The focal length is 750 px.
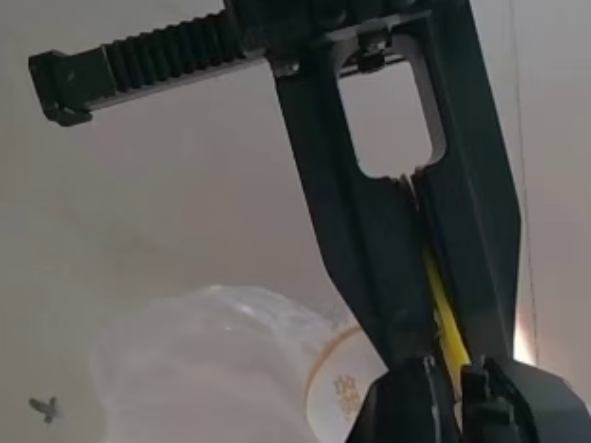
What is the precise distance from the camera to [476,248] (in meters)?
0.119

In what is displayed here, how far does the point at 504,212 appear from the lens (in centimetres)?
12.2

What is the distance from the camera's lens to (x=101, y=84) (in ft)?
0.479

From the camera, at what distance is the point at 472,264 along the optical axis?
119 millimetres

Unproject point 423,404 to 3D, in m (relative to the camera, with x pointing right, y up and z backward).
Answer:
(0.013, -0.019, -0.077)

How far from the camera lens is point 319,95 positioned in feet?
0.404

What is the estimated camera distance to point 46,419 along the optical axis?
0.717 ft

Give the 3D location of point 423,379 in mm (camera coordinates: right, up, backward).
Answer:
(14, -18, -82)

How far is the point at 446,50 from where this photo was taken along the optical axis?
4.73 inches

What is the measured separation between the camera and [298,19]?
0.385 ft

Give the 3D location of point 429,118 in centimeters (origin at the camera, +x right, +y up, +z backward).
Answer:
(2.3, 1.8, -12.9)

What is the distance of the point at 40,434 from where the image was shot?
21.6 centimetres
